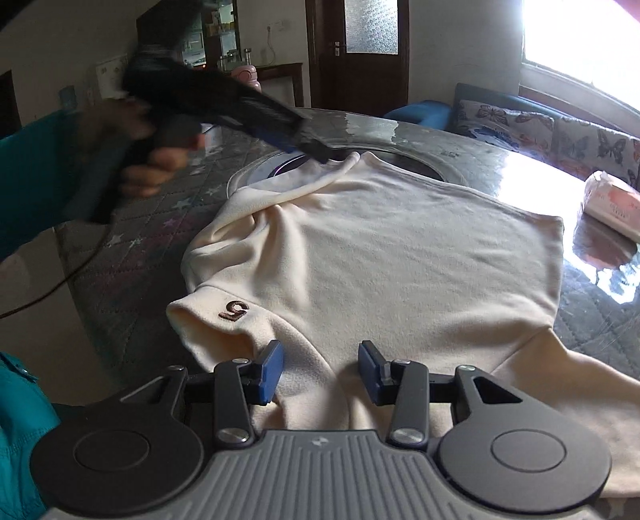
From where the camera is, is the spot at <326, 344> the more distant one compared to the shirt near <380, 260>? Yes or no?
no
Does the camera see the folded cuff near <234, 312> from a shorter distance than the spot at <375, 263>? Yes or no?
yes
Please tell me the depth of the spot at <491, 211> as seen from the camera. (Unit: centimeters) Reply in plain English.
The camera is separated from the spot at <491, 211> by 28.5 cm.
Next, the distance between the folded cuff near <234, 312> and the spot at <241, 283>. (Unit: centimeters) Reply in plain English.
The 3D distance between the folded cuff near <234, 312> and the spot at <241, 283> comes to 5.4 cm.
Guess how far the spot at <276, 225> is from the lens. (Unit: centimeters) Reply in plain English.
Judging by eye, the spot at <276, 225> is 26.1 cm from the camera.
